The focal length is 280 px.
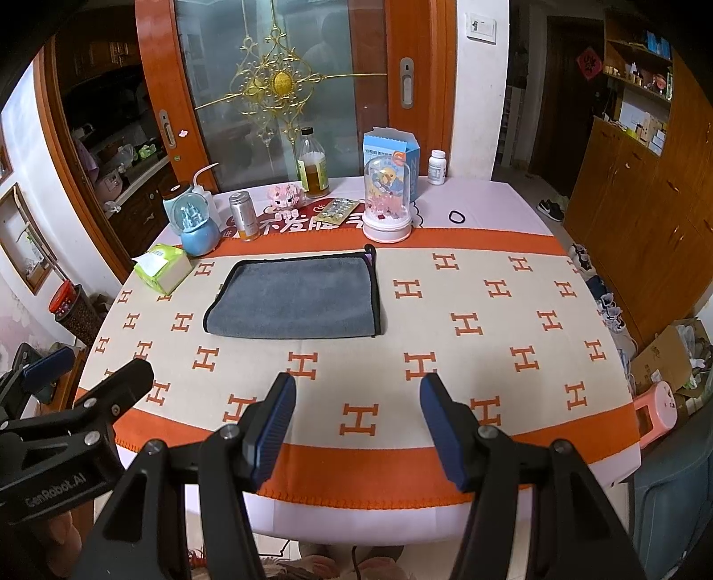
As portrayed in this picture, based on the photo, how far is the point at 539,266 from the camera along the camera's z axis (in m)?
0.495

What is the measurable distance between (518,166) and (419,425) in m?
3.627

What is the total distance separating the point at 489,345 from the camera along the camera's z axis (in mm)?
391

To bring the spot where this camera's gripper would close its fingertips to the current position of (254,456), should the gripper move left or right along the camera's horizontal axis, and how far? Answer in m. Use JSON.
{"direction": "left", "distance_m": 0.035}

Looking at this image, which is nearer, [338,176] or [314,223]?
[314,223]

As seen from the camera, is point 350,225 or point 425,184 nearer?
point 350,225

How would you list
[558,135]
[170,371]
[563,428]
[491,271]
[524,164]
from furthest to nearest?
[524,164] > [558,135] > [491,271] > [170,371] > [563,428]

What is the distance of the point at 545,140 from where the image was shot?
213.8 cm

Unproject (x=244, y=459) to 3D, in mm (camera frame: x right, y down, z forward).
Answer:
(-38, 51, 75)

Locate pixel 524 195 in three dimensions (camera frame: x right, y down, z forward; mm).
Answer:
(1658, -1109, 2183)

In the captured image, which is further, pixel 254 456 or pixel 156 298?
pixel 156 298

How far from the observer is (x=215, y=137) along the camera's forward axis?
0.680m

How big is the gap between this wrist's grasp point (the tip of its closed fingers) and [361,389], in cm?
24.6

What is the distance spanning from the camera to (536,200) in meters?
2.115

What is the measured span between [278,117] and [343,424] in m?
0.829

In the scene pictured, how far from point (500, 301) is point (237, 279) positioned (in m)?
0.498

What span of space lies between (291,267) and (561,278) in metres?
0.573

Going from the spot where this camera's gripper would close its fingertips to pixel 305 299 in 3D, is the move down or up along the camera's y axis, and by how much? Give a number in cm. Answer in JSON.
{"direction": "up", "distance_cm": 4.9}

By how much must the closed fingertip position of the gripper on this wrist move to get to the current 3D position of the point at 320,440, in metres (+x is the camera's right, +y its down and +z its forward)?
(-0.050, 0.135, 0.190)

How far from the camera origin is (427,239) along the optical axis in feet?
1.832

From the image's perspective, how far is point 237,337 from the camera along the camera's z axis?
42.5 cm

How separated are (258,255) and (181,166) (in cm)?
61.0

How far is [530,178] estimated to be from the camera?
248.6cm

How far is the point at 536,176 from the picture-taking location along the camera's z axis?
8.287 feet

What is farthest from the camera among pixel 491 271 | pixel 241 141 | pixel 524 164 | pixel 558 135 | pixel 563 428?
pixel 524 164

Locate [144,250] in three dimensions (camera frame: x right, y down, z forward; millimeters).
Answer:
(-1325, -349, 1286)

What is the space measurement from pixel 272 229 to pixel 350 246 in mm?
211
